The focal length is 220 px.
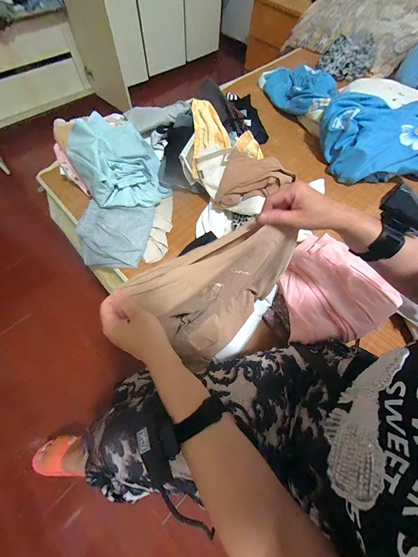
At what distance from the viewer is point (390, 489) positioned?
0.158 meters

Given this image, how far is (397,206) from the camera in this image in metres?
0.312

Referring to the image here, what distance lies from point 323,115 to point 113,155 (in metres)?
0.784

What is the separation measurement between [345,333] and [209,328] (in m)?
0.278

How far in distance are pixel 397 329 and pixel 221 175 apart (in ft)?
2.121

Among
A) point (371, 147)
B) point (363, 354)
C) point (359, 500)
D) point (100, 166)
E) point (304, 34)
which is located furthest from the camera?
point (304, 34)

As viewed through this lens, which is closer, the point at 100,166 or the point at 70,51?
the point at 100,166

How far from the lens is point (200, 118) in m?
0.618

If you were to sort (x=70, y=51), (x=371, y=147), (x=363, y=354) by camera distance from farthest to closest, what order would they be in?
(x=70, y=51), (x=371, y=147), (x=363, y=354)

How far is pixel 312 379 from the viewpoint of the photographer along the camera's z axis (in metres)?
0.361

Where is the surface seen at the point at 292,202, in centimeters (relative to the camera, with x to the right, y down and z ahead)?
(12.9, -11.8, 34.1)

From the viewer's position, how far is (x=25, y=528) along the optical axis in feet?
2.471

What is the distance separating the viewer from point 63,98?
1494mm

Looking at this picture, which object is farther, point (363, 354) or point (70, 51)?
point (70, 51)

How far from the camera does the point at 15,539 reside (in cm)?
72.8

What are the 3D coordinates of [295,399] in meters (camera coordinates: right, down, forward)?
(0.134, 0.187, 0.341)

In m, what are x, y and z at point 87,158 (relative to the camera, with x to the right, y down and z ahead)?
(-0.348, -0.346, 0.632)

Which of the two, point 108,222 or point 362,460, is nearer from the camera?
point 362,460

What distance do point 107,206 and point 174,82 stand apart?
1775 mm

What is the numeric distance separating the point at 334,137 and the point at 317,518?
99.1 cm

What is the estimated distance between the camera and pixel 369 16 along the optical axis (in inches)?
43.61

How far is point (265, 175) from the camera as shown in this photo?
597 millimetres

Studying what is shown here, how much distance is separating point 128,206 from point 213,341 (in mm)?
452
